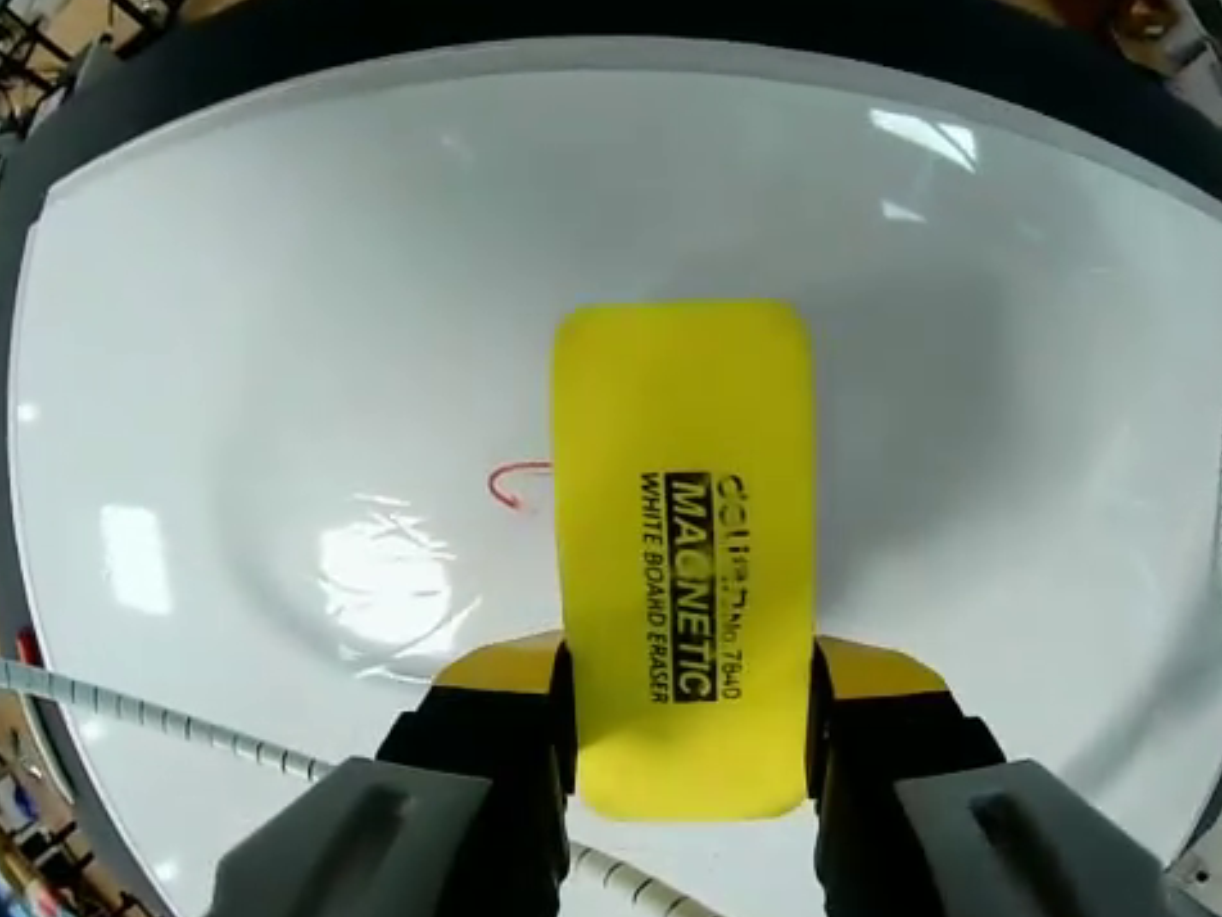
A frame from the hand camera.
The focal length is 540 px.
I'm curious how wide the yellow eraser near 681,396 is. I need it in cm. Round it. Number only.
4
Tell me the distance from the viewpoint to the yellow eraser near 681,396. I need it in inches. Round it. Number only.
4
